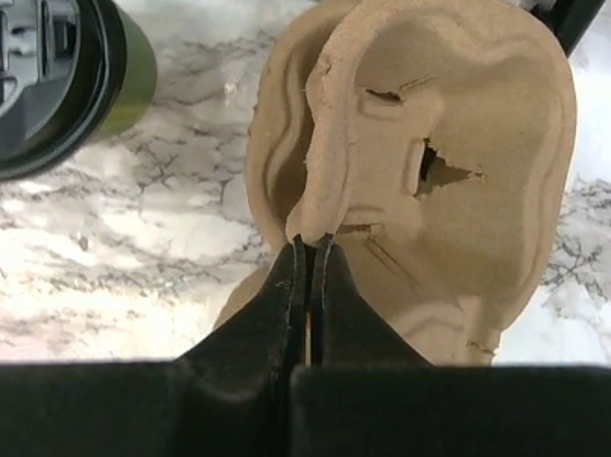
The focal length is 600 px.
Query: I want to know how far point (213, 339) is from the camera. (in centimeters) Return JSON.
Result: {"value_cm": 9.0}
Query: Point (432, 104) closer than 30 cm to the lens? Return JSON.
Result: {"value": true}
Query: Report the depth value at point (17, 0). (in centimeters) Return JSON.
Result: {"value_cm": 18.3}
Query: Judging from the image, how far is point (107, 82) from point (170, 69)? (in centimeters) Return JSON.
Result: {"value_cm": 11.2}
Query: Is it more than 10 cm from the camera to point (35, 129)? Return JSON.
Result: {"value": true}
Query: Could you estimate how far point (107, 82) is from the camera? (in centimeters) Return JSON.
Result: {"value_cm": 19.2}
